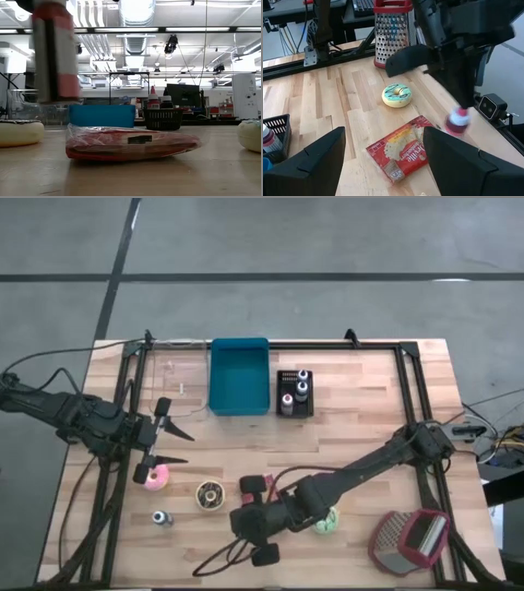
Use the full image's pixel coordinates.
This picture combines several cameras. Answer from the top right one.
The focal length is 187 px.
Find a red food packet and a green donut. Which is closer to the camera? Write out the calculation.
Red food packet: pixel (404, 150), depth ≈ 38.5 cm
Green donut: pixel (396, 94), depth ≈ 51.1 cm
Comparison: 38.5 < 51.1
Answer: red food packet
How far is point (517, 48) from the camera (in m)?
2.303
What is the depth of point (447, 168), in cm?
8.0
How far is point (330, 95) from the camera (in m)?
0.590
